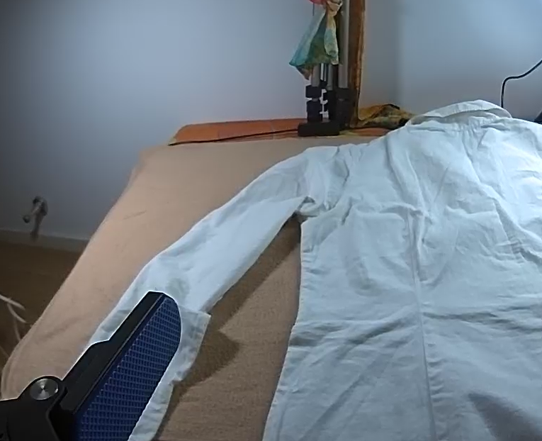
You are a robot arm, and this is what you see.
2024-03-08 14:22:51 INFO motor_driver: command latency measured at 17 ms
Prompt: How far off is the spot at (x=49, y=88) from whoever took this picture? No need to be exact. Tell me briefly.
Response: Roughly 84 centimetres.

Prompt: Which is the more faraway one, the spot at (x=137, y=425) or the white long-sleeved shirt at (x=464, y=265)? Tell me briefly.
Response: The white long-sleeved shirt at (x=464, y=265) lies farther out.

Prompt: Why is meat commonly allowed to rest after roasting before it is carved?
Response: Resting helps the meat retain its juices when it is carved.

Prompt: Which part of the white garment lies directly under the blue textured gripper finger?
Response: Sleeve

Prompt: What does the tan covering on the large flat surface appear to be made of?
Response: Fabric

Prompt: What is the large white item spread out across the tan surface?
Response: A shirt

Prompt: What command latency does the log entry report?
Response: 17 ms

Prompt: Need the farther of the tan blanket-covered table at (x=258, y=308) and the spot at (x=333, y=38) from the camera. Tell me briefly.
Response: My answer is the spot at (x=333, y=38).

